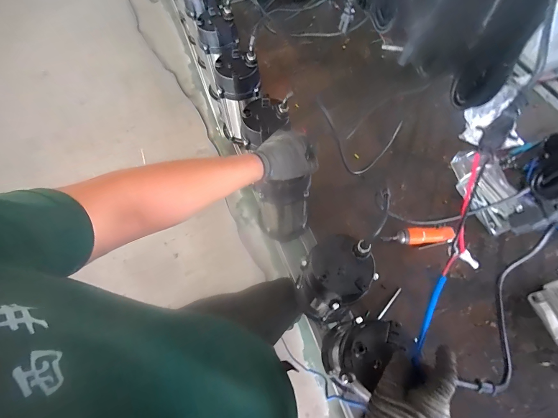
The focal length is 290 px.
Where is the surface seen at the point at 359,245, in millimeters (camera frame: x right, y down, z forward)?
(140, 63, 505)

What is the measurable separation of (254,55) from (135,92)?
1897 mm

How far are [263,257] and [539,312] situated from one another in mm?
1073

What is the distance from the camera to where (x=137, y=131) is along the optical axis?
2.418m

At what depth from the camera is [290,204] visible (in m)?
0.742

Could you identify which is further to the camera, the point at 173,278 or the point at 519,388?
the point at 173,278

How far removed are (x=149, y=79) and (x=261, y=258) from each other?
1.610 meters

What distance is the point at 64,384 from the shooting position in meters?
0.207

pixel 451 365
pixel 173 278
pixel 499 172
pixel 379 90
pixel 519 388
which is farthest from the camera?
pixel 173 278

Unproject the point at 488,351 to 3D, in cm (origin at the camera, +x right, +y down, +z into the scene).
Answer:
(47.0, 31.9, 65.5)

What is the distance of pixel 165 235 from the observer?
64.77 inches

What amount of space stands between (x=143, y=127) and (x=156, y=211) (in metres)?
2.291

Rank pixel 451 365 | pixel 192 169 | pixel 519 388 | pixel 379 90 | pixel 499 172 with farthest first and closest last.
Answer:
pixel 379 90 → pixel 499 172 → pixel 519 388 → pixel 192 169 → pixel 451 365

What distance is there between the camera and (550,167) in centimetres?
43.3

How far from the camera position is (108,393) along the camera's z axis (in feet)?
0.725

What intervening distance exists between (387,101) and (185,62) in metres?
1.733

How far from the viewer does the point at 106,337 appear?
255 millimetres

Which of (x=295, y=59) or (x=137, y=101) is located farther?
(x=137, y=101)

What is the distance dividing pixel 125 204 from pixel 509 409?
0.839m

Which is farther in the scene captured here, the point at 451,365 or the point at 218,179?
the point at 218,179

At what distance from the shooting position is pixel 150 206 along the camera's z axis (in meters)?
0.404

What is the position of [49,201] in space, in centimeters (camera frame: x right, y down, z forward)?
(-24.0, -0.8, 30.5)

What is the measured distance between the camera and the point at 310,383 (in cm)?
129.5
